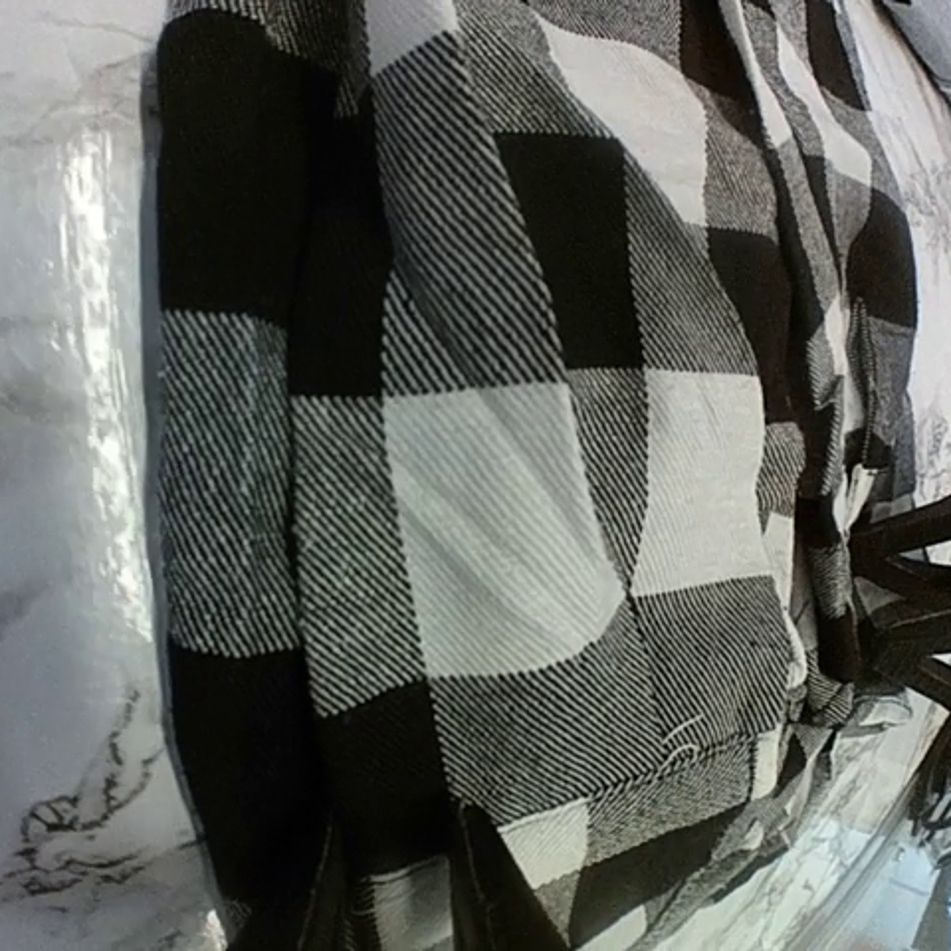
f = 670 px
In end-effector terms, how much left/right and up/down until the tool tip points at the cloth located at <547, 480>? Answer in a sentence.
Getting the TCP in line with the cloth located at <547, 480> takes 0.7 in to the right and 2.2 in up.
In the direction the gripper is pointing, how far off is the cloth located at <547, 480>? Answer in a sentence.
Counting only the direction the gripper points, the cloth located at <547, 480> is ahead of the jaw tips by 0.3 in.
